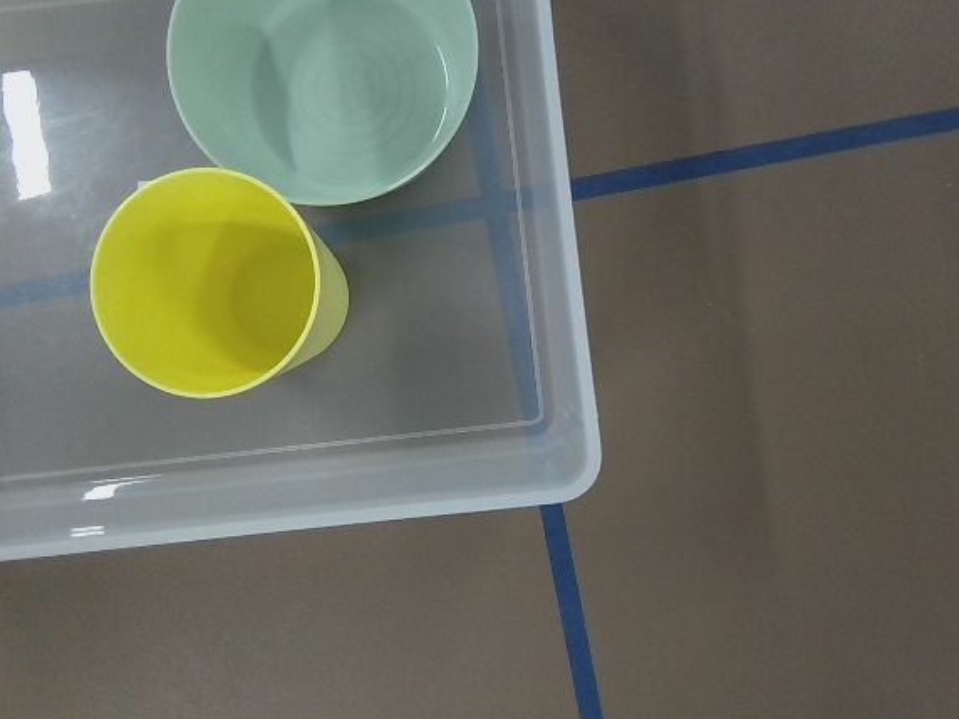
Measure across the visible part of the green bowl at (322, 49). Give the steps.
True size ≈ 12.3 cm
Edges: (168, 69), (475, 69)
Size in pixels = 475 − 168 = 307 px
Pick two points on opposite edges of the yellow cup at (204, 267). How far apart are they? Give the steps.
True size ≈ 8.4 cm
Edges: (159, 177), (261, 381)
Size in pixels = √((261 − 159)² + (381 − 177)²) = 228 px
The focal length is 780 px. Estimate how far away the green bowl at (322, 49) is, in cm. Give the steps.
Depth = focal length × true size ÷ size in pixels = 780 × 12.3 ÷ 307 = 31.3 cm
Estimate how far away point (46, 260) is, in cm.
34.0
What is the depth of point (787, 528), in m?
0.339
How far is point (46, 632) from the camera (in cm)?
33.6
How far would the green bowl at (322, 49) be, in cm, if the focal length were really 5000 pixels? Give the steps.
Depth = focal length × true size ÷ size in pixels = 5000 × 12.3 ÷ 307 = 200.3 cm
